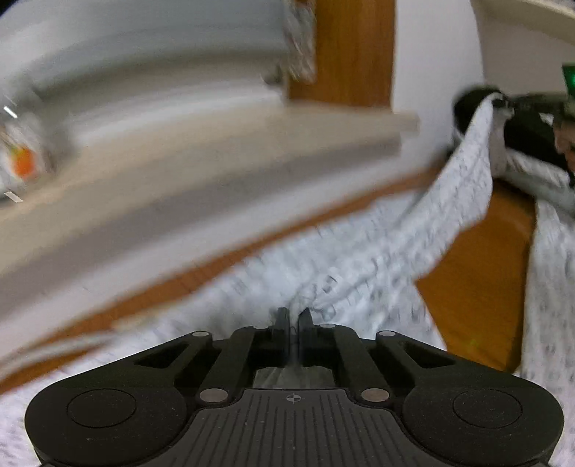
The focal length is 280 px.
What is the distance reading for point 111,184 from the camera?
124mm

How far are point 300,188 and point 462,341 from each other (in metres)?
0.199

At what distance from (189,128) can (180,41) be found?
9.4cm

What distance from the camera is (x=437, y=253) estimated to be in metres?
0.233

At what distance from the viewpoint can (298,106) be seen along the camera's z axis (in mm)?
284

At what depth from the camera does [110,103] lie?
0.197 meters

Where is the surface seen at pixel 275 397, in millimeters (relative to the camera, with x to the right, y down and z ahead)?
(-3, 39, 58)

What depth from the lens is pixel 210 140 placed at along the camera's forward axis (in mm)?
156

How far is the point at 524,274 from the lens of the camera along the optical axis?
20.3 cm

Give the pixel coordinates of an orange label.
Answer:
[22, 161]

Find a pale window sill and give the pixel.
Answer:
[214,158]

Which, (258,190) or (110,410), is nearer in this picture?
(110,410)

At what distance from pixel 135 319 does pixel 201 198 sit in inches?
4.14

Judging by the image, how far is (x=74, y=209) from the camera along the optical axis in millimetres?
114

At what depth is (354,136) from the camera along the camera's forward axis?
0.235 metres

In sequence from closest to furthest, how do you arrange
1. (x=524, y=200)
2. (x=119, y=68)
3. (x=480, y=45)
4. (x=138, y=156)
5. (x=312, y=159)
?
(x=138, y=156) < (x=119, y=68) < (x=312, y=159) < (x=524, y=200) < (x=480, y=45)

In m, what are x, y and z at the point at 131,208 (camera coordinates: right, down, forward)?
(-0.087, -0.015, 0.137)

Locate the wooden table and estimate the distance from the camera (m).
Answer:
[479, 283], 0.197 m

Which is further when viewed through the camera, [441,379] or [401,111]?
[401,111]

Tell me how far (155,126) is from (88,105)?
7.2cm
